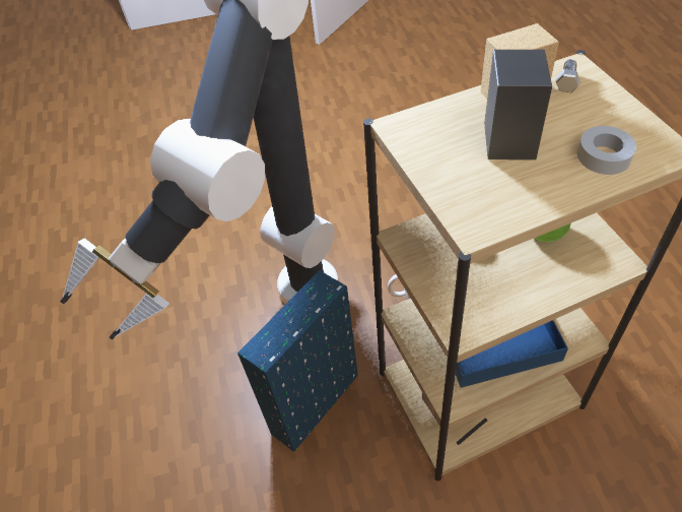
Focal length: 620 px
Operator: Please report the distance between the lens and the bolt at 568,77.
Options: 44.2 centimetres | 73.0 centimetres
Robot: 73.0 centimetres
Operator: Please report the distance between the lens and the box at 517,104.
Options: 62.2 centimetres | 37.8 centimetres
Robot: 62.2 centimetres
Operator: Please report the distance between the lens and pixel 330,405.
Options: 538.2 centimetres | 251.7 centimetres | 117.7 centimetres
Robot: 117.7 centimetres
Operator: Please report the distance between the lens and pixel 287,298.
Options: 211.6 centimetres | 131.2 centimetres
Robot: 131.2 centimetres
Operator: Please report the distance between the lens and pixel 564,111.
Options: 33.8 centimetres | 15.7 centimetres | 72.6 centimetres | 7.3 centimetres
Robot: 72.6 centimetres
Operator: Please report the distance between the lens and pixel 560,232.
Options: 45.3 centimetres | 82.4 centimetres | 149.9 centimetres
Robot: 82.4 centimetres
